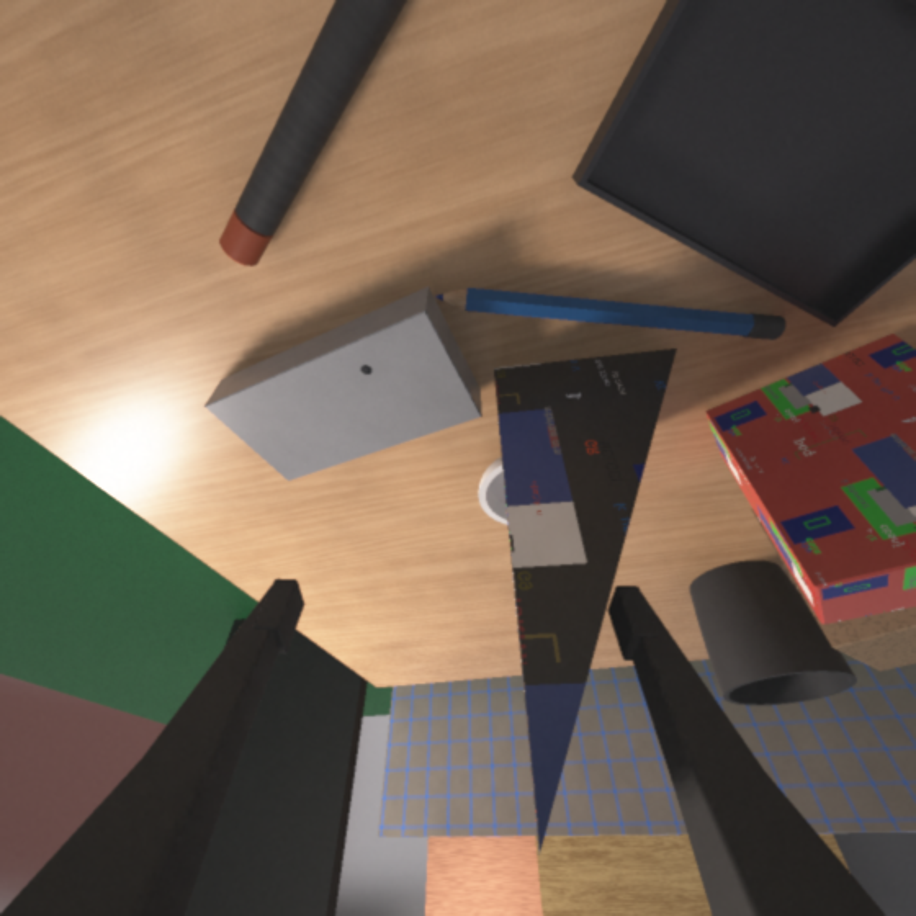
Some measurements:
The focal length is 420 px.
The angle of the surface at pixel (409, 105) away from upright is 90 degrees.
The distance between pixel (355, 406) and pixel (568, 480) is 9 centimeters.
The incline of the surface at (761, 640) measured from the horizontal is 88 degrees.
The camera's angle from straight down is 46 degrees.
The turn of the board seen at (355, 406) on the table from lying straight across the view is 24 degrees.
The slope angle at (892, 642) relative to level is 1 degree.
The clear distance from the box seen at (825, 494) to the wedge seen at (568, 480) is 2 centimeters.
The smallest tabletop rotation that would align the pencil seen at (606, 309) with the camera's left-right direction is 5 degrees.
